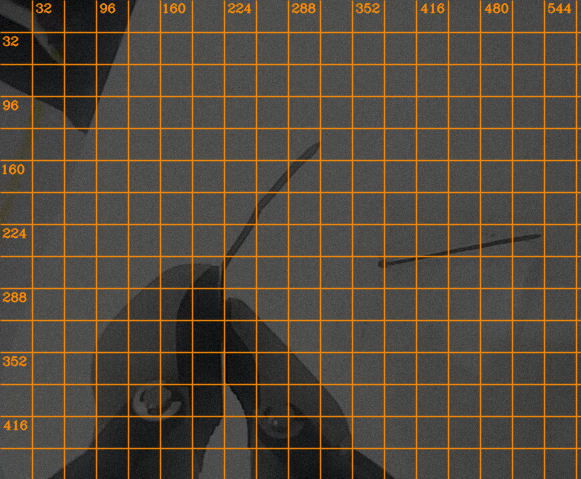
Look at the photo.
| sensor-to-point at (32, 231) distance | 70 in |
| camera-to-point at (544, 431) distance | 10 in |
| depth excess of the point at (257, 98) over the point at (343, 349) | 3 in |
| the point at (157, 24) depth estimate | 18 in |
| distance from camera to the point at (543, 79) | 11 in |
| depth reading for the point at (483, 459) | 10 in |
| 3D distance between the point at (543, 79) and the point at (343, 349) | 8 in |
